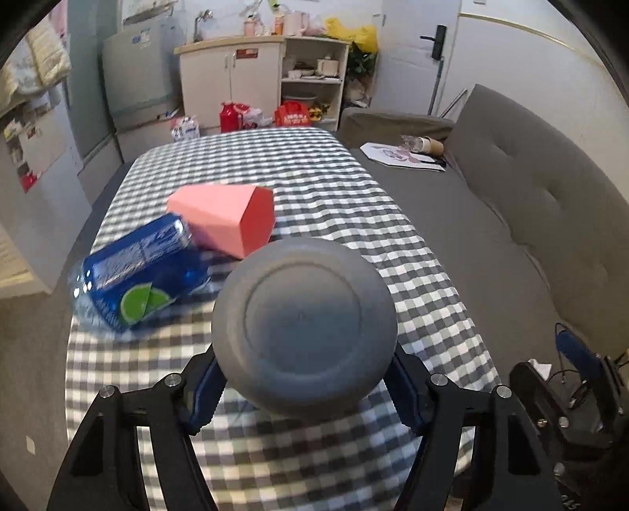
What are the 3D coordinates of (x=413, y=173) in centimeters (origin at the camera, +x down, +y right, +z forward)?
(-31.0, 37.4, 82.9)

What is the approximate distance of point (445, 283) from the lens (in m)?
0.226

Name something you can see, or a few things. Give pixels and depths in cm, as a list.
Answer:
- pink-red hexagonal box [227,220]: 17.7 cm
- blue bottle [132,279]: 13.1 cm
- checked table [322,188]: 31.2 cm
- grey cup [304,327]: 7.8 cm

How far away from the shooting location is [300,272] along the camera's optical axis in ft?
0.282

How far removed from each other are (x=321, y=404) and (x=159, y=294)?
13.9cm

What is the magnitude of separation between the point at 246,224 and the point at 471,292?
21.15 inches

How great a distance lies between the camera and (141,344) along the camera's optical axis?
0.154m

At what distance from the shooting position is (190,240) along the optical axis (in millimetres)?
154

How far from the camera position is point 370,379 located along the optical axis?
0.242 ft

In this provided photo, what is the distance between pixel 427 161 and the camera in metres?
0.910

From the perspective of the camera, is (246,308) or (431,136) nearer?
(246,308)

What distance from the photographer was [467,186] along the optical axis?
0.861 meters

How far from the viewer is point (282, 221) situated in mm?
263

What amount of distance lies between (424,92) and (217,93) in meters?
1.384

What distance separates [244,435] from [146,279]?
0.125 metres

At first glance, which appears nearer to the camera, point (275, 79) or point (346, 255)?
point (346, 255)

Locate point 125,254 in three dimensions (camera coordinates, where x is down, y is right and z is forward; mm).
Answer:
(-2, -131, 132)

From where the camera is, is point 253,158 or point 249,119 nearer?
point 253,158
